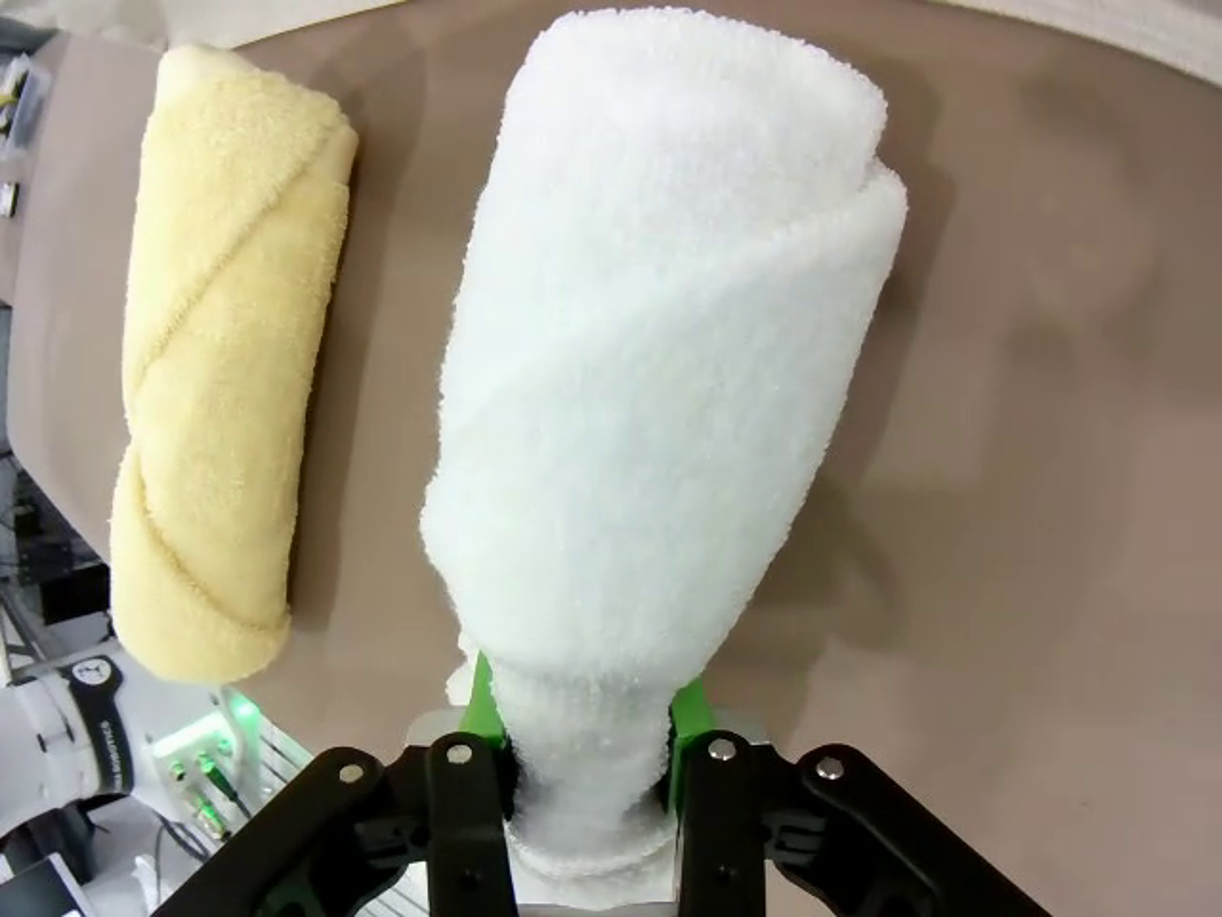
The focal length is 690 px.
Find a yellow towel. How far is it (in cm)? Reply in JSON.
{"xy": [230, 363], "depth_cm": 19.7}
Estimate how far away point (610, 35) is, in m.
0.097
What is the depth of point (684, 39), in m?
0.095
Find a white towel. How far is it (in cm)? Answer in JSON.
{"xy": [659, 402], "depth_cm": 10.4}
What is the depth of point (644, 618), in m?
0.114
